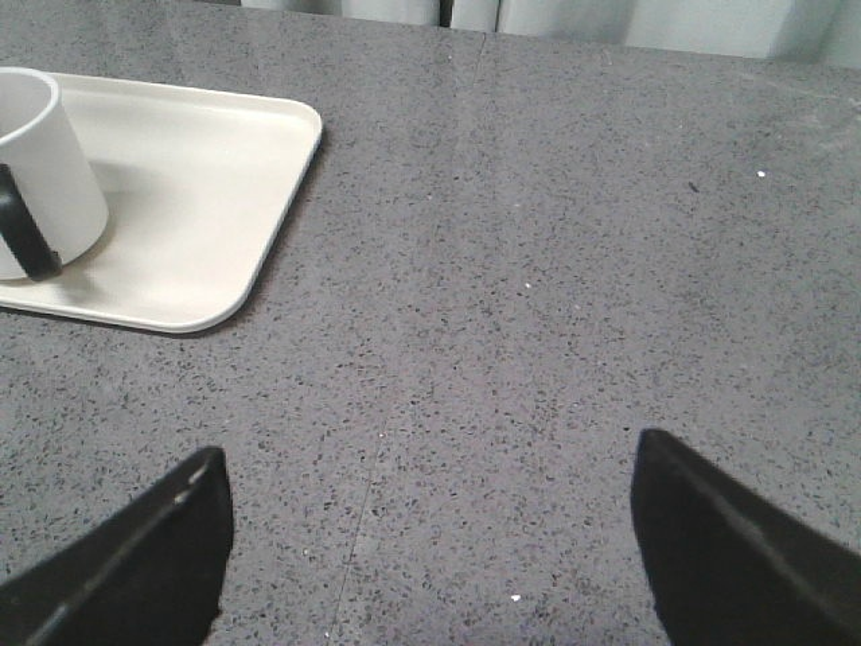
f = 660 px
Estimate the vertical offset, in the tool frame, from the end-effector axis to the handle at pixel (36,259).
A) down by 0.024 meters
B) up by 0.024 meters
A)
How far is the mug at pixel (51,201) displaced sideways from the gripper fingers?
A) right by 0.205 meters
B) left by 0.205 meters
B)
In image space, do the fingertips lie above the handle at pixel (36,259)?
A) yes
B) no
B)
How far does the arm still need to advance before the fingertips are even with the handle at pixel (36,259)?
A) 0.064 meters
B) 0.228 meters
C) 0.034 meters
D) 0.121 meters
B)
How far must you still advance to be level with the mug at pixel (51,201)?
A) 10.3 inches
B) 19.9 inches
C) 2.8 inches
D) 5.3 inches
A)
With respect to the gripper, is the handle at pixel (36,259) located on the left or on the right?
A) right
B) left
B)
